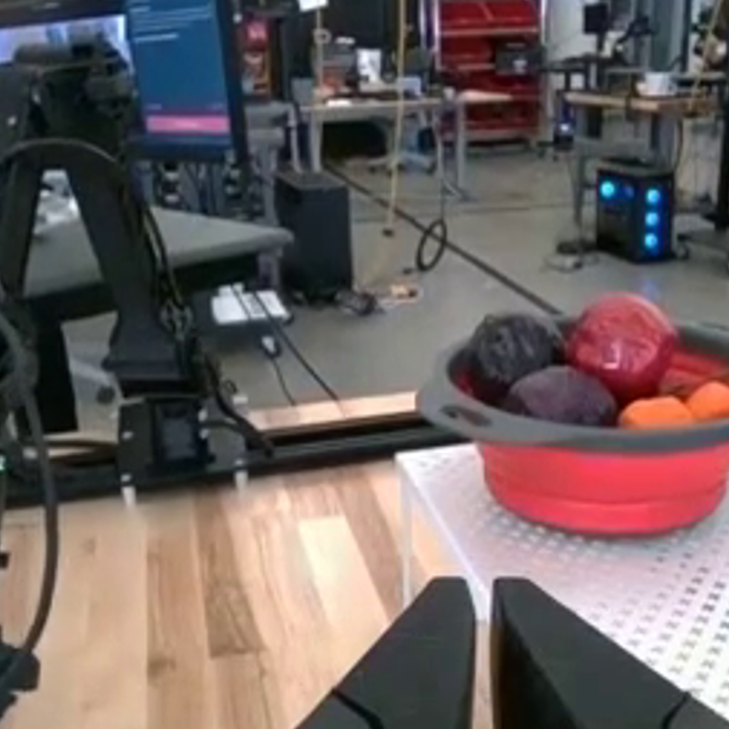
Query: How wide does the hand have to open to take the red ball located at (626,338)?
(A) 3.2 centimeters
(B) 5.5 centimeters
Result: (B) 5.5 centimeters
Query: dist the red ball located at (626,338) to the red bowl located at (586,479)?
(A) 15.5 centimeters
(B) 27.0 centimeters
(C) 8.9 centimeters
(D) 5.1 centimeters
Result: (C) 8.9 centimeters
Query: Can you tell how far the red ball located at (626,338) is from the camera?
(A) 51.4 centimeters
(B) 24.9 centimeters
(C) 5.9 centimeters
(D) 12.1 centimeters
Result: (A) 51.4 centimeters
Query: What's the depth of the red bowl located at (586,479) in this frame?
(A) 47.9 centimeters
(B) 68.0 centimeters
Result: (A) 47.9 centimeters
